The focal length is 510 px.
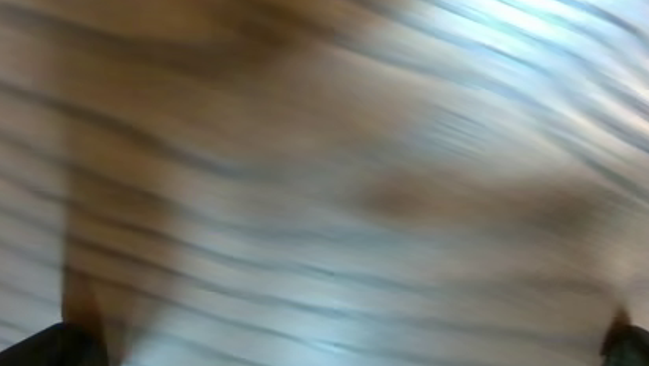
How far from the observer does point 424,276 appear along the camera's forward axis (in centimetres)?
9.0

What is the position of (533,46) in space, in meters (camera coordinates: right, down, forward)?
(0.030, -0.020, 0.073)

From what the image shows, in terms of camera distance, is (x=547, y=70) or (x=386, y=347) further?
(x=386, y=347)

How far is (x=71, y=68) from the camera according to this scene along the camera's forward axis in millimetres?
76

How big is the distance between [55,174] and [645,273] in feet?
0.33

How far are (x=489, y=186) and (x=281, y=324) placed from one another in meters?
0.04

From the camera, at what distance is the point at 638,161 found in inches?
3.15

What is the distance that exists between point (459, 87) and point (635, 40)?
26 mm

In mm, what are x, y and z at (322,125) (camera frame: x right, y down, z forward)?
(0, -9, 79)

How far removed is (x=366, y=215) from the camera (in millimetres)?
85

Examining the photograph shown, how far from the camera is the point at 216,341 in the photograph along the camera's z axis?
0.318ft

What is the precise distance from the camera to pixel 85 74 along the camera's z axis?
76 mm

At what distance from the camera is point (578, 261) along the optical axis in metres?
0.09

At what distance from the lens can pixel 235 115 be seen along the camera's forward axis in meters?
0.08

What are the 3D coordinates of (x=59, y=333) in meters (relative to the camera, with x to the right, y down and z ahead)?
(-0.047, 0.027, 0.092)

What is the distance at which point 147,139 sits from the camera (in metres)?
0.08

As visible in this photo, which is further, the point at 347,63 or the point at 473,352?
the point at 473,352

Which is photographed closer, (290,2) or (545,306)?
(290,2)

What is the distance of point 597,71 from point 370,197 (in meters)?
0.04
